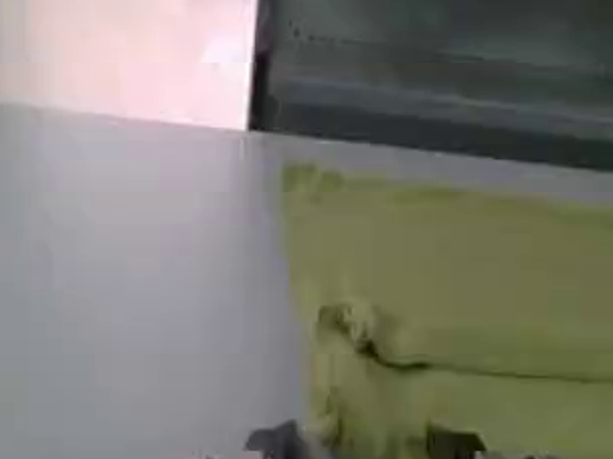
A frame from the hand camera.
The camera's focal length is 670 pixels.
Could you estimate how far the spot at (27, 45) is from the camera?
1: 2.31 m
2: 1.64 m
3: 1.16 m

2

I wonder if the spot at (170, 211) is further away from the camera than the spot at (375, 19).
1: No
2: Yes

1

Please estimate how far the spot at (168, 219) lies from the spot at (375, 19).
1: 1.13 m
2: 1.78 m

1

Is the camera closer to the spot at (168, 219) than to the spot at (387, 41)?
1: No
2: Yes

2

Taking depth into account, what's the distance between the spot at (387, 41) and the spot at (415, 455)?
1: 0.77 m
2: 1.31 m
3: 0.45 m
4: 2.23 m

2

